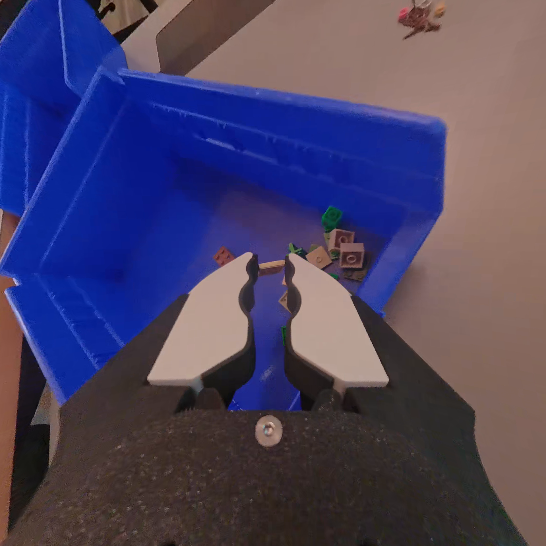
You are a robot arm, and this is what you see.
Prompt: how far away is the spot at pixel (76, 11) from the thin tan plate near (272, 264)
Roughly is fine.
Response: approx 47 centimetres

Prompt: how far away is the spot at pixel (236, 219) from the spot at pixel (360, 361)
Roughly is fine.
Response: approx 20 centimetres

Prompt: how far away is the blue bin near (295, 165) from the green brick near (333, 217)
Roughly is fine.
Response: approx 5 centimetres

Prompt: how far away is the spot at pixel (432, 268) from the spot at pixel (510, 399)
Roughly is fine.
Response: approx 9 centimetres

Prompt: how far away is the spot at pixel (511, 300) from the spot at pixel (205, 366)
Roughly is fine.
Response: approx 18 centimetres

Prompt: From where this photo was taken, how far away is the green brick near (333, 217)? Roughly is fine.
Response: Roughly 18 centimetres.

